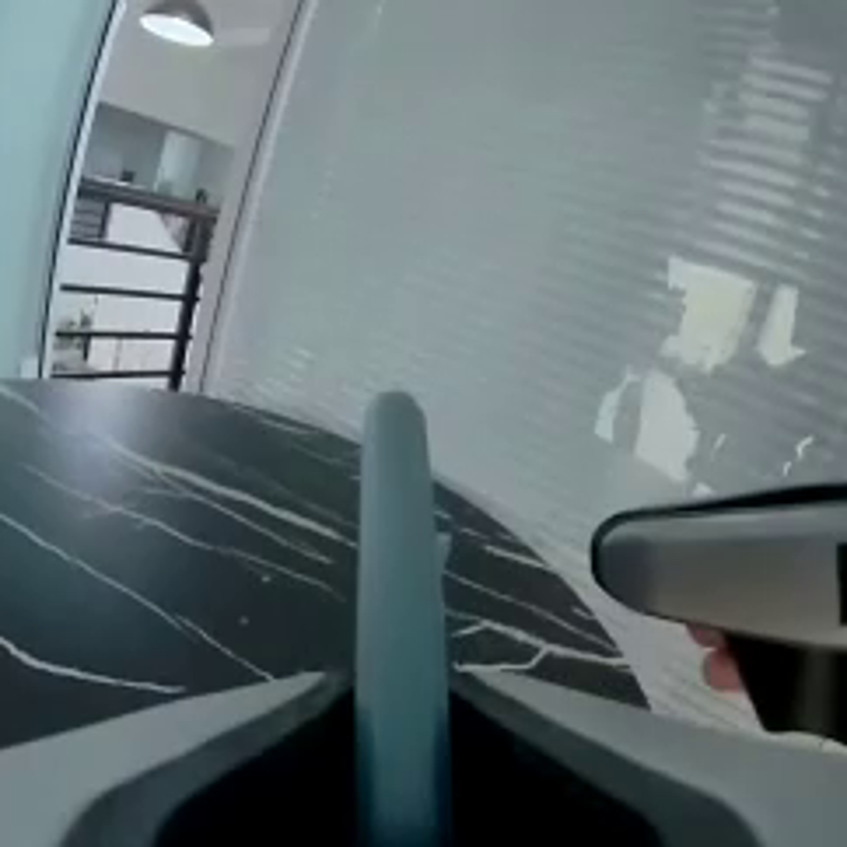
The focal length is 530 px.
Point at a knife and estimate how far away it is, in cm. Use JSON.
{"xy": [397, 589], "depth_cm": 10.5}
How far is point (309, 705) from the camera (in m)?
0.091
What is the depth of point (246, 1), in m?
2.572
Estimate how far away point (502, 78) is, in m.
0.608
